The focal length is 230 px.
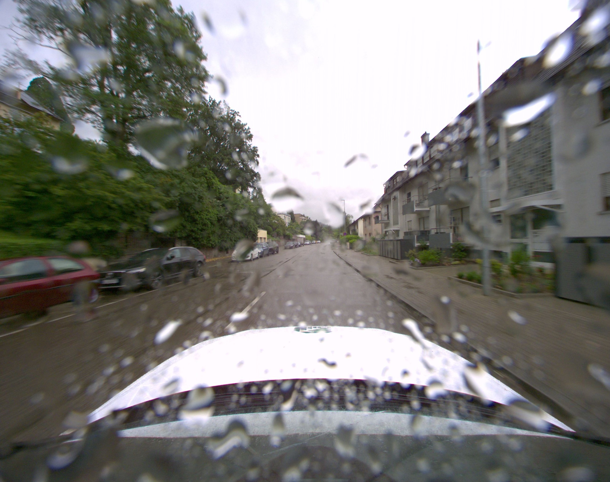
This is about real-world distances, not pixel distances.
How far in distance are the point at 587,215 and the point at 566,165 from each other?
1786mm

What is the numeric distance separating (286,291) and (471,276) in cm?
587

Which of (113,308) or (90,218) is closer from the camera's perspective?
(113,308)

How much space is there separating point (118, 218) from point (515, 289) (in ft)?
46.6

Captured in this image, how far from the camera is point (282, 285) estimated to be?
26.7 ft

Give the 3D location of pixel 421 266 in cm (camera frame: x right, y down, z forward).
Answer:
(549, 130, 1121)

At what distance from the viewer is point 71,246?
894cm

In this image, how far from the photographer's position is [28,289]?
4.83 m

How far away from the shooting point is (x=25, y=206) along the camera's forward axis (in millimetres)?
8383

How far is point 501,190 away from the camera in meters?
10.5

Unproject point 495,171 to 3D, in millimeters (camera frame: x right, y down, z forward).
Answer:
(9491, -3395, 11613)

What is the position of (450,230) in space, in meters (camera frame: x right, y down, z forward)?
(8.35, -0.51, 13.46)

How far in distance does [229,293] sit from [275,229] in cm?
5875

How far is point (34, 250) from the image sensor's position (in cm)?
773

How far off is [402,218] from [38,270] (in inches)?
949

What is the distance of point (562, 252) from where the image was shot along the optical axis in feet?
16.6

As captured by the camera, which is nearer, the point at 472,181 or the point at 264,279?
the point at 264,279

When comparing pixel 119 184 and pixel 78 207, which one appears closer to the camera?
pixel 78 207

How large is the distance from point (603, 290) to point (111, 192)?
1478 cm

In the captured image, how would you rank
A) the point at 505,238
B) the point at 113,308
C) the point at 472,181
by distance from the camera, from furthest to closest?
1. the point at 472,181
2. the point at 505,238
3. the point at 113,308

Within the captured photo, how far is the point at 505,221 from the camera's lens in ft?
33.8

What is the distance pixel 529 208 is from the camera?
9.08 metres

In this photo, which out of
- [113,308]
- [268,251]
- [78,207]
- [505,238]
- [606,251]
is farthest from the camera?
[268,251]
